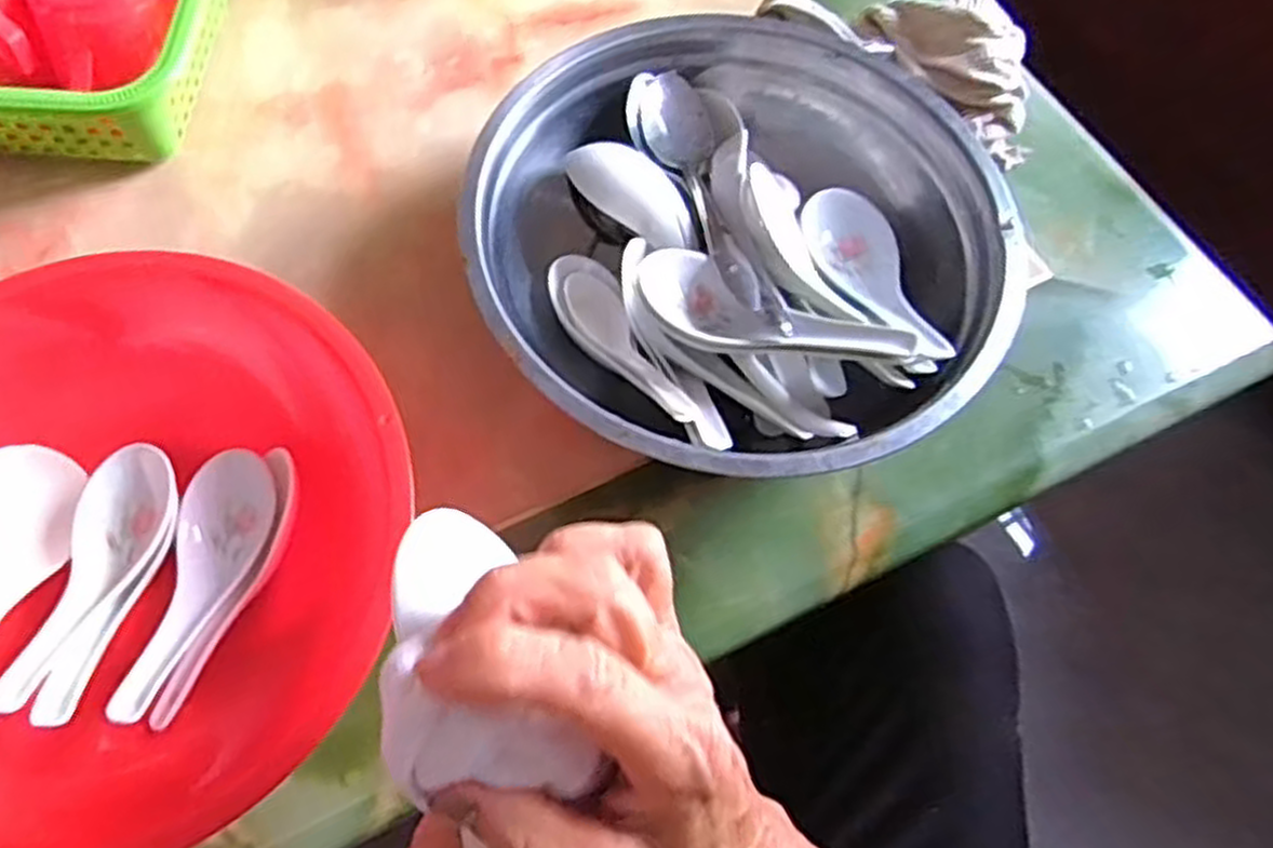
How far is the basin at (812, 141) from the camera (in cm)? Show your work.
Edge pixels: (457, 237), (1025, 237)
Real span ≈ 29.2 cm
Span in pixels = 1025 - 457 = 568 px
Focal length ≈ 870 px
Depth = focal length · real span / span in pixels = 870 · 29.2 / 568 = 44.7 cm
